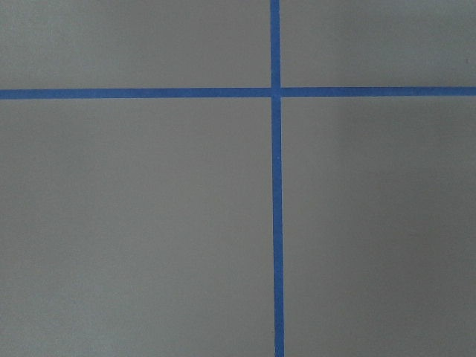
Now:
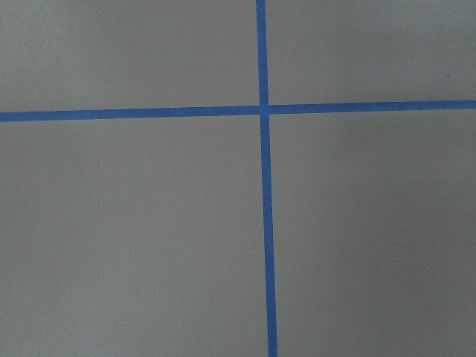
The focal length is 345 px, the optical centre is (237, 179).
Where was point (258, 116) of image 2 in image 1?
[269, 98]
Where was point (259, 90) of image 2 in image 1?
[270, 72]
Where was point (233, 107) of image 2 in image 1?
[244, 89]
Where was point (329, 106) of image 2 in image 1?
[342, 90]
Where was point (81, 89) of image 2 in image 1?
[87, 67]
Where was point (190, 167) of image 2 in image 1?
[198, 150]
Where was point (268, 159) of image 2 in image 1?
[279, 143]
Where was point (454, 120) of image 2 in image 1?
[470, 107]
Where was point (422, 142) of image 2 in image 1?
[436, 129]
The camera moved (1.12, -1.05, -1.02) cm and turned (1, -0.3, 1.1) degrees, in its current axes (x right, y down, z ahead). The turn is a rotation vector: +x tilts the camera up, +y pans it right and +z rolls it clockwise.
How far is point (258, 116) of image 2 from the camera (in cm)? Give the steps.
In image 1: (269, 98)
Lens distortion: small
Corrected for the turn = (269, 98) rotated by (-1, 0.3, -1.1) degrees = (269, 104)
Parallax in y = 104 − 116 = -12 px
Pixels from centre = 104 − 179 = -75 px
Depth = (focal length × move down − pixels from centre × move ahead) / parallax = (345 × (-1.05) − (-75) × (-1.02)) / (-12) = (-362.25 − 76.5) / (-12) = -438.75 / (-12) = 36.6 cm
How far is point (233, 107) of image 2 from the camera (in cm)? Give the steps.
In image 1: (244, 89)
Lens distortion: small
Corrected for the turn = (244, 89) rotated by (-1, 0.3, -1.1) degrees = (244, 95)
Parallax in y = 95 − 107 = -12 px
Pixels from centre = 95 − 179 = -84 px
Depth = (focal length × move down − pixels from centre × move ahead) / parallax = (345 × (-1.05) − (-84) × (-1.02)) / (-12) = (-362.25 − 85.68) / (-12) = -447.93 / (-12) = 37.3 cm
